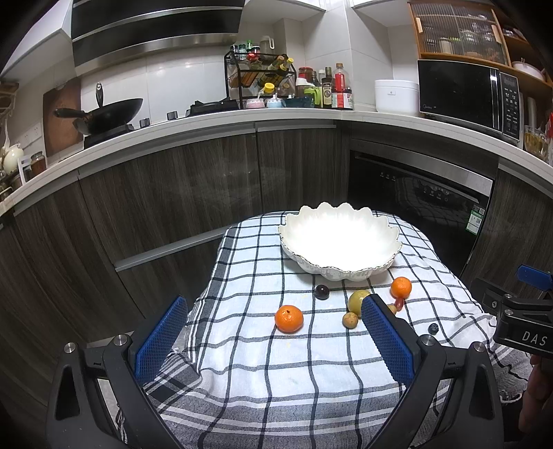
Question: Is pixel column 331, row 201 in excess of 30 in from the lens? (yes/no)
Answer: yes

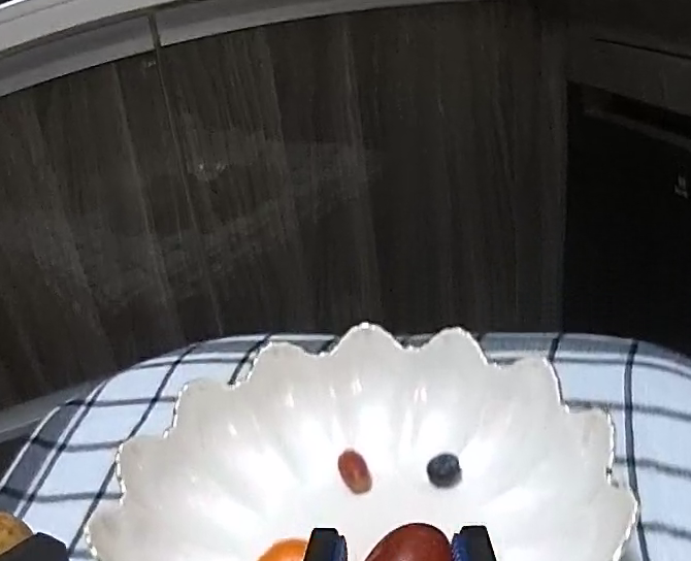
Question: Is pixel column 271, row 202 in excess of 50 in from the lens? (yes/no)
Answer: no

